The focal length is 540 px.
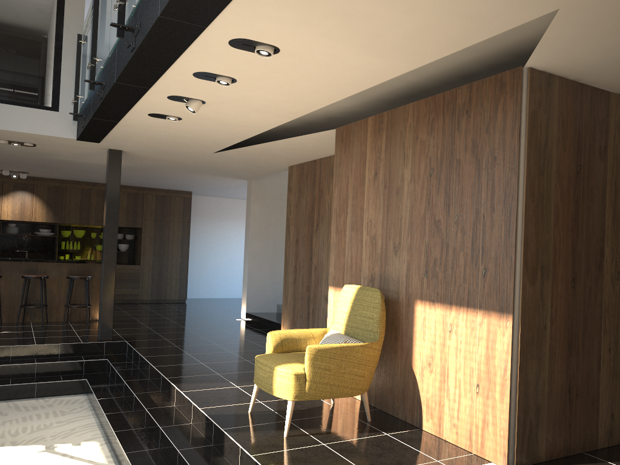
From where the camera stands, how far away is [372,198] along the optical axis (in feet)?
16.5

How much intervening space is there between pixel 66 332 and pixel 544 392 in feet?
22.5

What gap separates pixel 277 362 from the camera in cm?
419

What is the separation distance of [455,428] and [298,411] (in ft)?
4.41

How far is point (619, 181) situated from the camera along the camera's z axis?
4.12 meters

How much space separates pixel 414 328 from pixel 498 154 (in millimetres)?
1561

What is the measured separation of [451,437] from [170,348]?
4297 mm

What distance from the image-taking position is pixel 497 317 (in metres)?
3.68

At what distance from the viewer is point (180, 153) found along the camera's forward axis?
25.2ft

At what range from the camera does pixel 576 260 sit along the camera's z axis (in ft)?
12.7

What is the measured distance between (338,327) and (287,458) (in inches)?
57.4

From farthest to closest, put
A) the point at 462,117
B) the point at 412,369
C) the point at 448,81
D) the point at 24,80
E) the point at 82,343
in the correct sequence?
the point at 24,80 > the point at 82,343 > the point at 448,81 > the point at 412,369 > the point at 462,117

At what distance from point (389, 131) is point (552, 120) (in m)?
1.49

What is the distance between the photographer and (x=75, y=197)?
11.9m

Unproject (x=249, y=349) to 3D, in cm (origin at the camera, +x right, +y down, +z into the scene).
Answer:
(-83, 150, 737)

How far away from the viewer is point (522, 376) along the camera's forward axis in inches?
142

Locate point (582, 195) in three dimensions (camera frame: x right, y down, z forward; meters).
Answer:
(1.98, -0.32, 3.90)

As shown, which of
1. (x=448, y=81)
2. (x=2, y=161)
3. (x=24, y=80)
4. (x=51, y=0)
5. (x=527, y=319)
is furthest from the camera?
(x=24, y=80)

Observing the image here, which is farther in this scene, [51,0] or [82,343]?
[51,0]

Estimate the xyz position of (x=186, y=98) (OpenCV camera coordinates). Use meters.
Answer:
(-1.11, -1.26, 4.80)

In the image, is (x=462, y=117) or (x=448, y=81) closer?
(x=462, y=117)

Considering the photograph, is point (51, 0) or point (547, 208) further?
point (51, 0)

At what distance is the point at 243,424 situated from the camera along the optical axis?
423 cm
